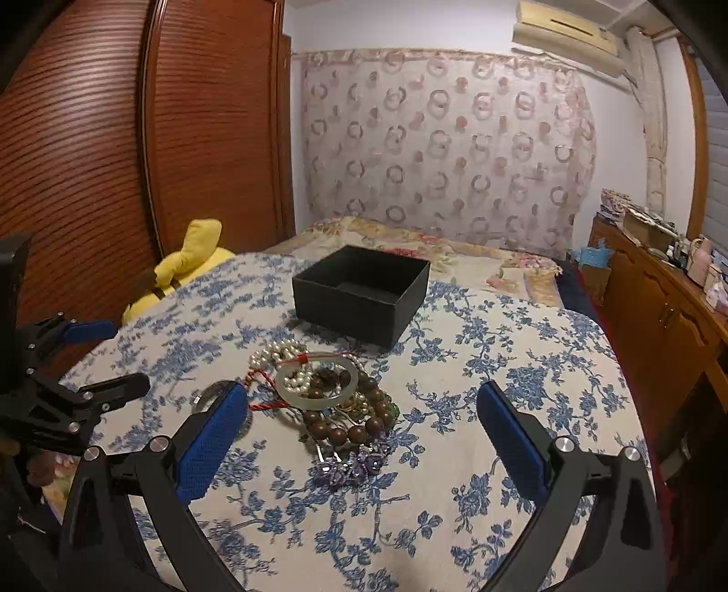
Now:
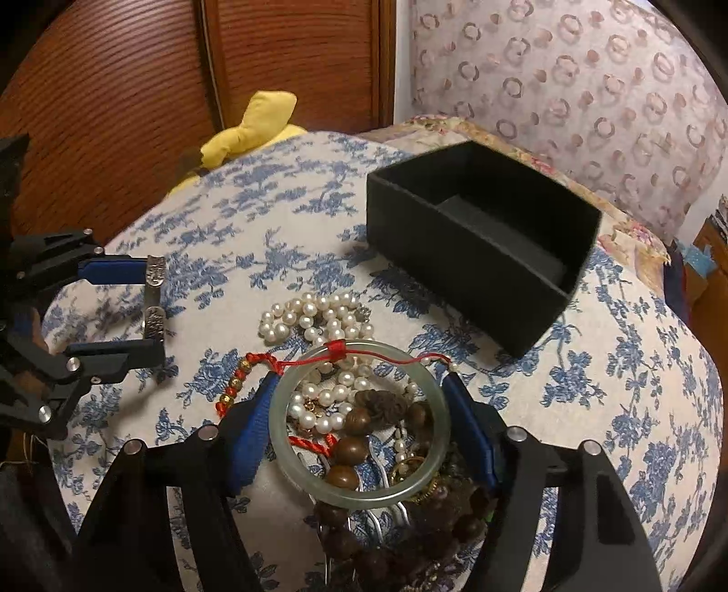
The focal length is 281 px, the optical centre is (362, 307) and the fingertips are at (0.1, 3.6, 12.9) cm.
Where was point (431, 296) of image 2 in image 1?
[337, 334]
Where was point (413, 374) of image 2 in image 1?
[338, 360]
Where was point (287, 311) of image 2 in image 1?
[264, 353]
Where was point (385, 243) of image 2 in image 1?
[307, 314]
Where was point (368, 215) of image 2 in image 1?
[295, 302]
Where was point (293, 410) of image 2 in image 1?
[281, 387]
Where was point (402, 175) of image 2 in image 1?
[309, 276]
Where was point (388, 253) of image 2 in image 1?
[310, 320]
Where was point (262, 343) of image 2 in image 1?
[252, 371]
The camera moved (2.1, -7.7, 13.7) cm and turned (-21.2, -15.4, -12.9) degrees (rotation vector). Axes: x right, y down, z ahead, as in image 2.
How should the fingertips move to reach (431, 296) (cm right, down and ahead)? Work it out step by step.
Match in image 1: (337, 334)
Lens distortion: small
Without the rotation = (337, 334) rotated by (21.2, 15.4, 12.9) degrees = (420, 230)
Parallax in y = 230 - 296 = -66 px
Pixels from centre = 230 - 307 = -77 px
Depth = (focal length * move down - pixels from centre * move ahead) / parallax = (281 * (-7.7) - (-77) * 13.7) / (-66) = (-2163.7 - (-1054.9)) / (-66) = -1108.8 / (-66) = 16.8 cm
Right of the camera = (x - centre x) * depth / focal length = (431 - 362) * 16.8 / 281 = 4.1 cm
Down from the camera = (y - centre y) * depth / focal length = (296 - 307) * 16.8 / 281 = -0.7 cm
Offset = (right, down, depth) - fingertips = (4.1, -0.7, 16.8) - (0.1, 3.6, 12.9) = (4.0, -4.3, 3.9) cm
Between the fingers? no
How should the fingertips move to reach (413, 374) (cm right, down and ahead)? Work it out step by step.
Match in image 1: (338, 360)
Lens distortion: small
Without the rotation = (338, 360) rotated by (21.2, 15.4, 12.9) degrees = (415, 257)
Parallax in y = 257 - 374 = -117 px
Pixels from centre = 257 - 307 = -50 px
Depth = (focal length * move down - pixels from centre * move ahead) / parallax = (281 * (-7.7) - (-50) * 13.7) / (-117) = (-2163.7 - (-685)) / (-117) = -1478.7 / (-117) = 12.6 cm
Right of the camera = (x - centre x) * depth / focal length = (413 - 362) * 12.6 / 281 = 2.3 cm
Down from the camera = (y - centre y) * depth / focal length = (374 - 307) * 12.6 / 281 = 3.0 cm
Offset = (right, down, depth) - fingertips = (2.3, 3.0, 12.6) - (0.1, 3.6, 12.9) = (2.2, -0.6, -0.3) cm
Between the fingers? maybe
